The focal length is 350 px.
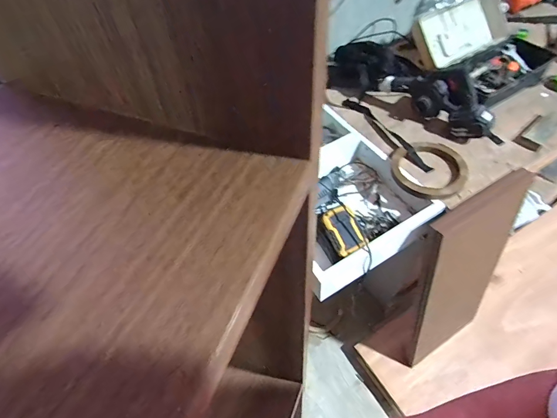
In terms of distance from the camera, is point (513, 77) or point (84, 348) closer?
point (84, 348)

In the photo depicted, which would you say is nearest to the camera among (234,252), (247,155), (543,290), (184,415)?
(184,415)

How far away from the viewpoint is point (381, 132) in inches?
41.33

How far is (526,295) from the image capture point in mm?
1433

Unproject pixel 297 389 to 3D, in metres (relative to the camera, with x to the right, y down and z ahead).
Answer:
(0.036, 0.339, 0.661)

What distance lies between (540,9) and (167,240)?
203.0 cm

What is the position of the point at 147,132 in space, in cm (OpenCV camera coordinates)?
(-8.6, -5.0, 23.4)

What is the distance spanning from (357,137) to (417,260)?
43.0 centimetres

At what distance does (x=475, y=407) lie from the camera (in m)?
0.39

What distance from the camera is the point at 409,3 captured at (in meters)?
1.23

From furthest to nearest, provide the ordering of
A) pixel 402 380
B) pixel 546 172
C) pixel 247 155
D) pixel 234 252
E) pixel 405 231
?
1. pixel 546 172
2. pixel 402 380
3. pixel 405 231
4. pixel 247 155
5. pixel 234 252

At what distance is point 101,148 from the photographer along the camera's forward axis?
226mm

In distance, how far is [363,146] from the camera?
1040 mm

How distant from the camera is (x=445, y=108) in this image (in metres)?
1.01

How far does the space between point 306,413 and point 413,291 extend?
615 millimetres

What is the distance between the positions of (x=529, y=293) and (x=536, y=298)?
42 millimetres

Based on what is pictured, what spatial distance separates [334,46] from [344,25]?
0.09 metres

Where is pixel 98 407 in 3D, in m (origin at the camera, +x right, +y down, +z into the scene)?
(-0.069, 0.076, 0.138)

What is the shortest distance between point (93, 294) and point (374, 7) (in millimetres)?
1303

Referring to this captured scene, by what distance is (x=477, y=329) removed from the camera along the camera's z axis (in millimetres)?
1384

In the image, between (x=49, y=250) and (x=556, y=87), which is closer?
(x=49, y=250)

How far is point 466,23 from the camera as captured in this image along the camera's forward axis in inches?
46.65

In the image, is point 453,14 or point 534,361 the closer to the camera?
point 453,14
